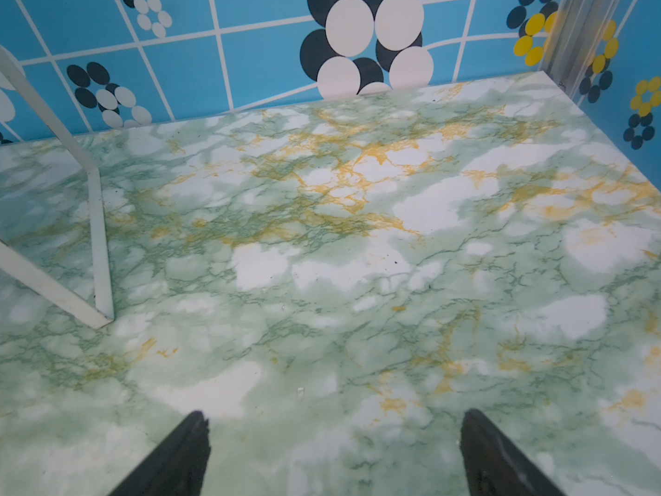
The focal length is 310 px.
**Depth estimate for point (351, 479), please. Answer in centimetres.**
about 15.1 centimetres

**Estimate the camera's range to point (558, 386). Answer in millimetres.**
about 164 millimetres

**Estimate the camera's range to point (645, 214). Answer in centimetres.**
about 22.1 centimetres

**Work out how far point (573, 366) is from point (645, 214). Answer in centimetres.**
about 13.6 centimetres

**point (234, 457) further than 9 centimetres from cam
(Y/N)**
Y

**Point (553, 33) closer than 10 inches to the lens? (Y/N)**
N

